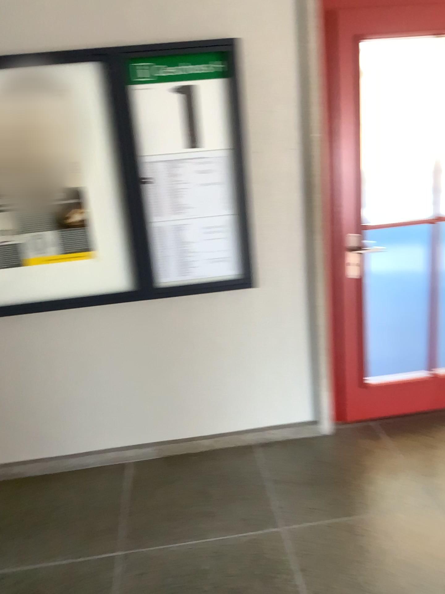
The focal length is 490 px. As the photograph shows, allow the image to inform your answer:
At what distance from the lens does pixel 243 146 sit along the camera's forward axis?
7.64 feet

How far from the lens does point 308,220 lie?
2461mm

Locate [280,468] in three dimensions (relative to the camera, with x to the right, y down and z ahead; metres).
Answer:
(0.29, 0.89, 2.46)

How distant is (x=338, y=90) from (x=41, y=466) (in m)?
2.39

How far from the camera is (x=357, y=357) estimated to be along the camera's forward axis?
8.81 feet

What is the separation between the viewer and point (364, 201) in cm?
246

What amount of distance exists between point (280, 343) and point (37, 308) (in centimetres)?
124

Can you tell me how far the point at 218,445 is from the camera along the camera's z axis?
2.67 m

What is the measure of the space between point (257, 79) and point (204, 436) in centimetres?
183

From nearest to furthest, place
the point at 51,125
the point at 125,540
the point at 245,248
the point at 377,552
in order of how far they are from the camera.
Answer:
the point at 377,552, the point at 125,540, the point at 51,125, the point at 245,248

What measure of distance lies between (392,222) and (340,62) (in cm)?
82

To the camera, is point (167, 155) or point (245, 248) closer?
point (167, 155)

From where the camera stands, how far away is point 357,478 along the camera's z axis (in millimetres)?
2340

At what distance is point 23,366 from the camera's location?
2508 millimetres

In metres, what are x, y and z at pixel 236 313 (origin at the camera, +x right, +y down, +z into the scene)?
(0.08, 0.12, 2.55)

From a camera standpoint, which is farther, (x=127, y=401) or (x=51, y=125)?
(x=127, y=401)

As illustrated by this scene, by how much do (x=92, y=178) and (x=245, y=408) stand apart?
143 centimetres

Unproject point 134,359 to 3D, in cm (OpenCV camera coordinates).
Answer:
(-45, 36, 256)

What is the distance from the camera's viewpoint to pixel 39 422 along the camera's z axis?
8.50 ft

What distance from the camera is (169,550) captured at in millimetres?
2006

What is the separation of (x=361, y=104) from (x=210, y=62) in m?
0.73

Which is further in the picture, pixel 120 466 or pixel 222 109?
pixel 120 466

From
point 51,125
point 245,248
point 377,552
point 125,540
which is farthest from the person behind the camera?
point 245,248
